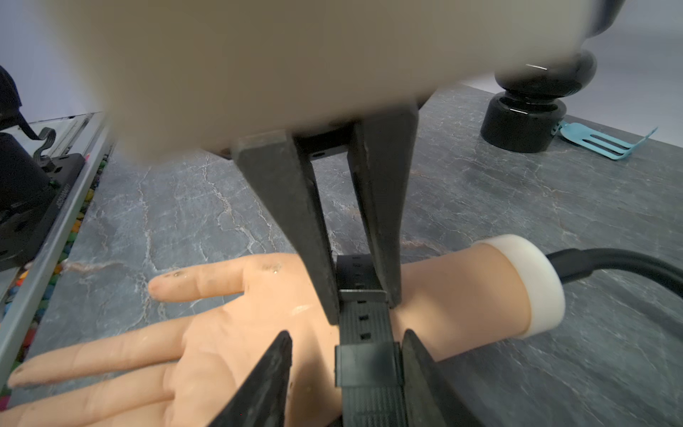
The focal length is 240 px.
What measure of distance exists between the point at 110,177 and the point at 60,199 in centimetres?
5.1

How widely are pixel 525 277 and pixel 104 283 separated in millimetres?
283

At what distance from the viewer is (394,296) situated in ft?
0.319

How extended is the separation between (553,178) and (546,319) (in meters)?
0.239

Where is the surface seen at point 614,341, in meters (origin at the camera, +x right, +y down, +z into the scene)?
(0.168, 0.077, 0.147)

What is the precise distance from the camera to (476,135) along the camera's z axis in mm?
364

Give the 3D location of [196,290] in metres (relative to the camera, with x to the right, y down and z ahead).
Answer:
(-0.079, 0.041, 0.128)

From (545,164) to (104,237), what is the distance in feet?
1.604

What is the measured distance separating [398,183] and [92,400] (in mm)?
164

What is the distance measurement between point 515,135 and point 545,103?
44mm

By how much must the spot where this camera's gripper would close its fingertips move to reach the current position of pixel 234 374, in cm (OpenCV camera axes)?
(-4.8, 1.7, 1.0)

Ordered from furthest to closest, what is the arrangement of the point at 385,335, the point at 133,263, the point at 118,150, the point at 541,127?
the point at 118,150 → the point at 541,127 → the point at 133,263 → the point at 385,335

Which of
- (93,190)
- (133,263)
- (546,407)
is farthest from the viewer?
(93,190)

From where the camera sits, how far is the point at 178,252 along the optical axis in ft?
0.684

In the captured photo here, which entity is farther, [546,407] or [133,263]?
[133,263]

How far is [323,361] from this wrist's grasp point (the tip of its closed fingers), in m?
0.012

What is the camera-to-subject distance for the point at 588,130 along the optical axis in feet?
1.167

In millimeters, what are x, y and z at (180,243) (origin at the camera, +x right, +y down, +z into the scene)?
(-147, 30, 216)

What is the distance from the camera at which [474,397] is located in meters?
0.128

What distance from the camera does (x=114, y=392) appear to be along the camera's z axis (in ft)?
0.362

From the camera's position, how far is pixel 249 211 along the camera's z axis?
0.246 m

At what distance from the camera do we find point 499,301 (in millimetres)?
108

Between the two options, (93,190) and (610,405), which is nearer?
(610,405)

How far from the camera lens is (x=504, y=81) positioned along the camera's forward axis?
30.4 centimetres

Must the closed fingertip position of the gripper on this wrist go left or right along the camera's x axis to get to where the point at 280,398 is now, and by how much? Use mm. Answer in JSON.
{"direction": "left", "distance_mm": 22}

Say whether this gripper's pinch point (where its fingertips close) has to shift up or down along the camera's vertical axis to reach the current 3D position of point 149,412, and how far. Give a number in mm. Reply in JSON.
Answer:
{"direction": "down", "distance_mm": 34}

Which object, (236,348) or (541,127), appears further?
(541,127)
